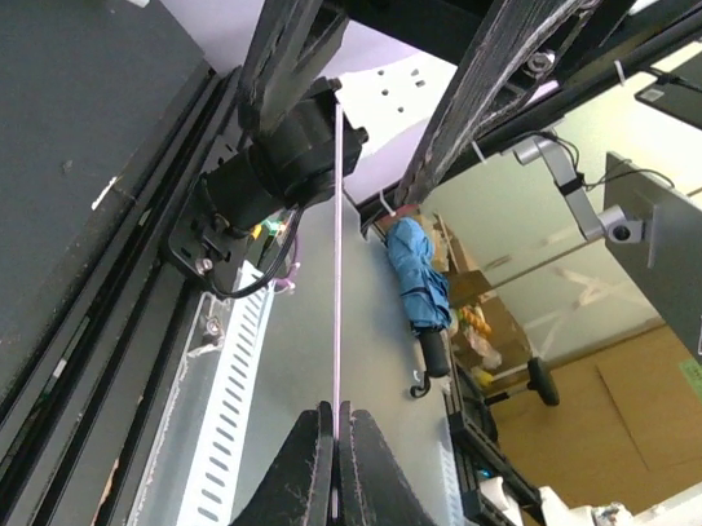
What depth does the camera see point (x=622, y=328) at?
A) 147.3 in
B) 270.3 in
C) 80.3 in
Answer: A
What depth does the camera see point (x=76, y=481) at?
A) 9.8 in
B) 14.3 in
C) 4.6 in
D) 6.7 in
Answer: A
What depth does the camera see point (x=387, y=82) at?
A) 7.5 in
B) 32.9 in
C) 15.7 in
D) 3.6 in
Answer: C
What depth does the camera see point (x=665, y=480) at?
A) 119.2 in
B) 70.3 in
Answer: A
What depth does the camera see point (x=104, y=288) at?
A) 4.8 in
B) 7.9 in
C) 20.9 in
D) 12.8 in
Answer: D
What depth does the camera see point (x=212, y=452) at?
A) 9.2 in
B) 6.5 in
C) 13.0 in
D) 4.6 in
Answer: C
